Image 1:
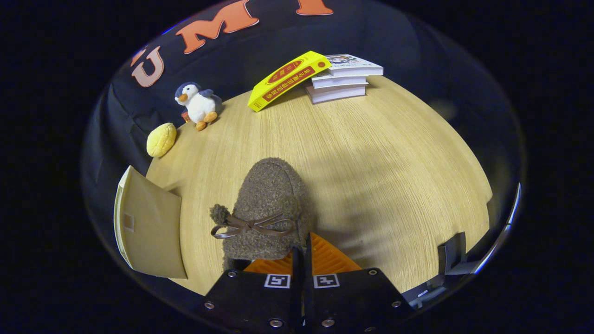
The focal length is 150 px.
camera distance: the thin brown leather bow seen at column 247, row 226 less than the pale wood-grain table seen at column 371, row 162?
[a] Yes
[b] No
a
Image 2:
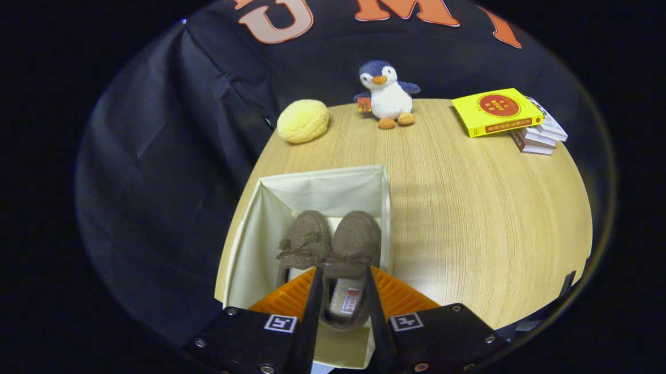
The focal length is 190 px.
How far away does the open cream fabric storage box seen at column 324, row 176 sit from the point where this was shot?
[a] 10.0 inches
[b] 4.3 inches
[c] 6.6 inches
a
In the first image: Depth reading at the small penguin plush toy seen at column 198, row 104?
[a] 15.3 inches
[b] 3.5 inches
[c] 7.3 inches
a
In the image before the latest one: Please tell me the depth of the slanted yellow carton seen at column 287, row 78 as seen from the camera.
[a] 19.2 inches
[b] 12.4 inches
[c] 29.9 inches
b
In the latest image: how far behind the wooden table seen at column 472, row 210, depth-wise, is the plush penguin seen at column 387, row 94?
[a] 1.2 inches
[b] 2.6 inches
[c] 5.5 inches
c
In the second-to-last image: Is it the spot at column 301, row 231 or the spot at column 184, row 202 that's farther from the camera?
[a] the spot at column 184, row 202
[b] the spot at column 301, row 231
a
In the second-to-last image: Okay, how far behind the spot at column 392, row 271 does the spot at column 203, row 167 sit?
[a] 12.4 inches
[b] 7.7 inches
b
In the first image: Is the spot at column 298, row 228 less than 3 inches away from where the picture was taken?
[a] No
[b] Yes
a
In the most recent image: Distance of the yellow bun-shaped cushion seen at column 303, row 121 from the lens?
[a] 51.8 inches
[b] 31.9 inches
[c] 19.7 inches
c
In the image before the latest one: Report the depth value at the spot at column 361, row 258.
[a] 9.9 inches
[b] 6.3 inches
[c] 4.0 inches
b
